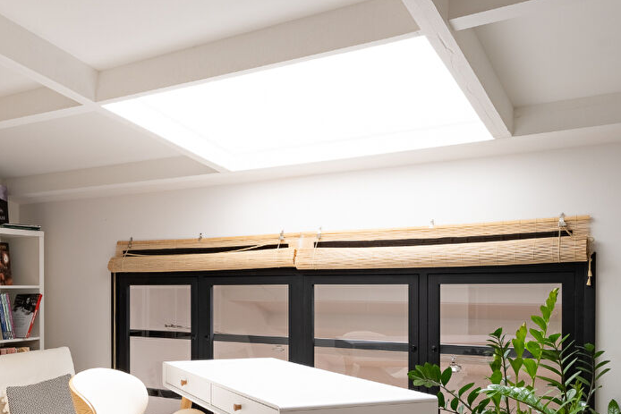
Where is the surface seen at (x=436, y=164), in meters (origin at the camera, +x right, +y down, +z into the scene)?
(0.66, -0.21, 3.89)

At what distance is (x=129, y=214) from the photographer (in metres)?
4.79

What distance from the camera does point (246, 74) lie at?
266 cm

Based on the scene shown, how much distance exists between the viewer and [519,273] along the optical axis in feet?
12.1

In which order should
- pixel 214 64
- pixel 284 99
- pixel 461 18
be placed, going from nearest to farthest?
pixel 461 18
pixel 214 64
pixel 284 99

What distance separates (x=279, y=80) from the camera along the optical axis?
3163 millimetres

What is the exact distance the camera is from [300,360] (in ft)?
13.7

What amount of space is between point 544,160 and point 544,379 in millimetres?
1208

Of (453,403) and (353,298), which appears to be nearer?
(453,403)

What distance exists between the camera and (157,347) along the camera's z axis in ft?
15.6

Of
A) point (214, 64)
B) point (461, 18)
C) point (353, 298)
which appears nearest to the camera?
point (461, 18)

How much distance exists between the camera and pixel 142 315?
476 cm

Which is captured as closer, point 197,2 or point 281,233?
point 197,2

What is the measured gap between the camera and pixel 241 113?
361 centimetres

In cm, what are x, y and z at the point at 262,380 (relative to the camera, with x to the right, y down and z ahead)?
(-21, 75, 285)

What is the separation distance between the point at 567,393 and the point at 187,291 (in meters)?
2.52

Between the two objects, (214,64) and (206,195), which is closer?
(214,64)

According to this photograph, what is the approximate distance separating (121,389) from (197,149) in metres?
1.39

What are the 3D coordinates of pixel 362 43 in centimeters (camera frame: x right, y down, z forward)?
(16, -53, 236)

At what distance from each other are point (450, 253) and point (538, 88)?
96cm

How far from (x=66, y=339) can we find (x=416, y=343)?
2669 millimetres

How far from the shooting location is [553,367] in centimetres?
342

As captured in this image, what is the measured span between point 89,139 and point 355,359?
6.80 ft
